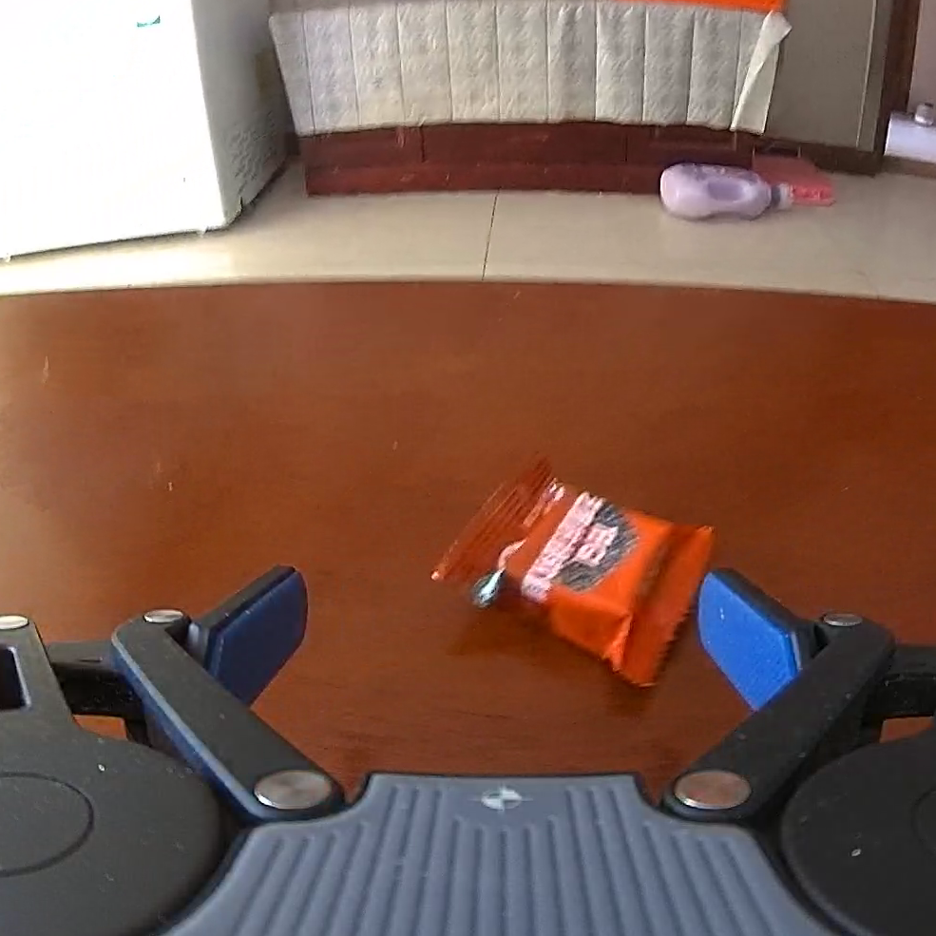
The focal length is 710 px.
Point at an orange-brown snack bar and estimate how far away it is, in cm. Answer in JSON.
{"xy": [609, 573], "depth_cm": 19.0}
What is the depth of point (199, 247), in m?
1.541
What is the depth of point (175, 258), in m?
1.496
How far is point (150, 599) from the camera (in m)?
0.200
